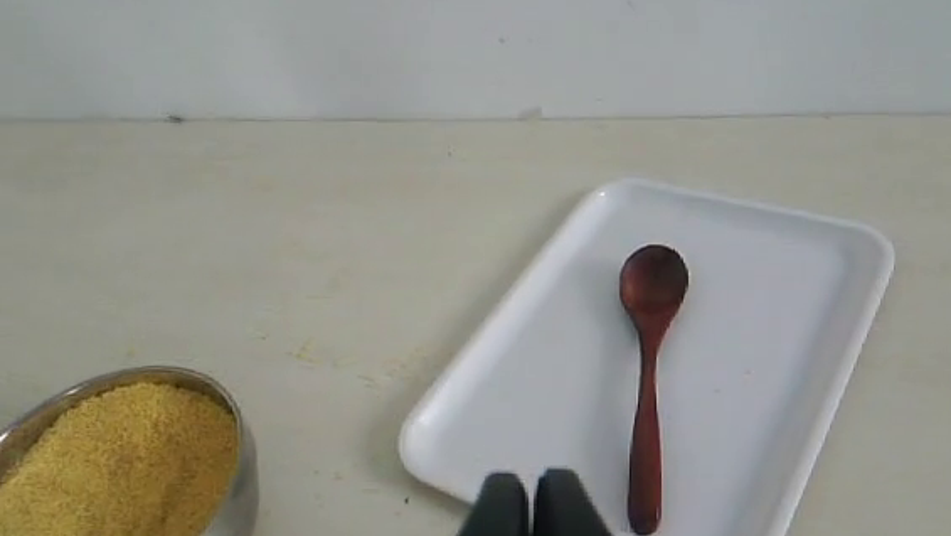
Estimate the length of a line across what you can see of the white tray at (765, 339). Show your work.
True size ~ 19.4 cm
Edge pixels: (503, 300), (825, 434)
Size in pixels = sqrt((825 - 503)**2 + (434 - 300)**2) = 349 px
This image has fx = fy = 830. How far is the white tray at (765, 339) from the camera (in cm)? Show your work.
Distance from the camera = focal length * true size / size in pixels = 830 * 19.4 / 349 = 46.1 cm
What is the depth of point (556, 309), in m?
0.49
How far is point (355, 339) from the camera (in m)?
0.51
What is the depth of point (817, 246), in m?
0.50
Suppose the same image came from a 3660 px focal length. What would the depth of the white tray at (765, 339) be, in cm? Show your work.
Distance from the camera = focal length * true size / size in pixels = 3660 * 19.4 / 349 = 203.4 cm
